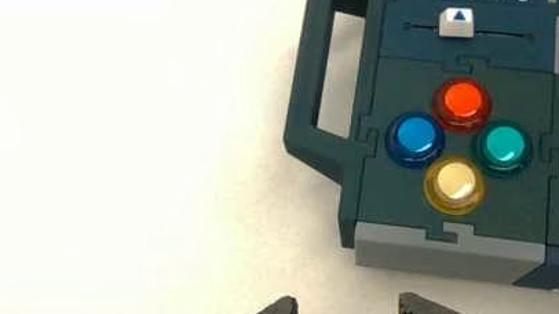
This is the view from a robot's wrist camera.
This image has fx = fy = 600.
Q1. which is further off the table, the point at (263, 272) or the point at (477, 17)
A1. the point at (477, 17)

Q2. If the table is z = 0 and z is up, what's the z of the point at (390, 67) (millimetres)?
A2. 90 mm

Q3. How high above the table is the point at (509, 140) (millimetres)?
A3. 97 mm

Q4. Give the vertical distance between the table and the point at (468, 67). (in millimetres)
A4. 89 mm

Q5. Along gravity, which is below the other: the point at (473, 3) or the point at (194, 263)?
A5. the point at (194, 263)

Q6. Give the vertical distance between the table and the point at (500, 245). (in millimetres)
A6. 87 mm

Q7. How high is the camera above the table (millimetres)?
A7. 402 mm

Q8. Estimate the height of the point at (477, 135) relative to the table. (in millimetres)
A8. 89 mm

